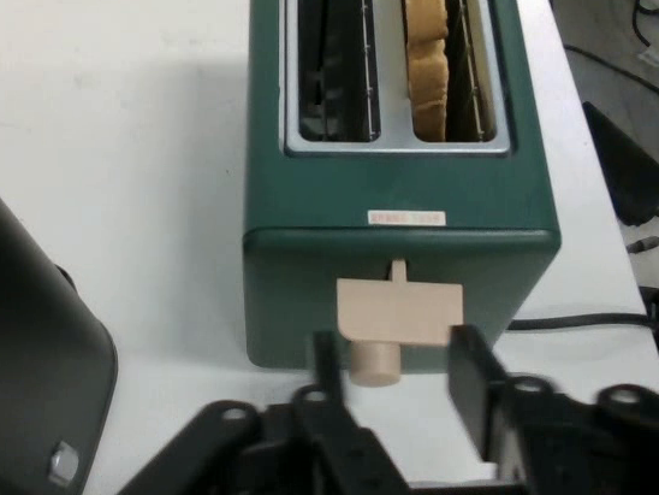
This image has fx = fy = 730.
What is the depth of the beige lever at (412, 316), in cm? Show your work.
Real size ≈ 4.9 cm
Opposite edges: (342, 336), (462, 303)
Size in pixels = √((462 - 342)² + (336 - 303)²) = 124 px
Distance = focal length × real size / size in pixels = 730 × 4.9 / 124 = 28.8 cm
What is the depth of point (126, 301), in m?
0.44
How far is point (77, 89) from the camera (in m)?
0.52
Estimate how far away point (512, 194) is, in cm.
28.7
